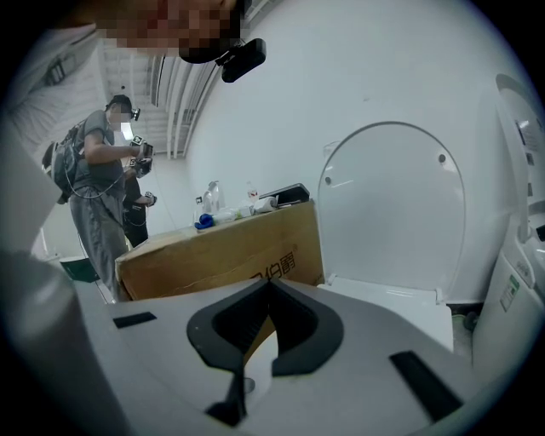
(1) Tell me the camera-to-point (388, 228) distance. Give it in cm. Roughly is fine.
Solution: 23 cm
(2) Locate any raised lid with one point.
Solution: (392, 205)
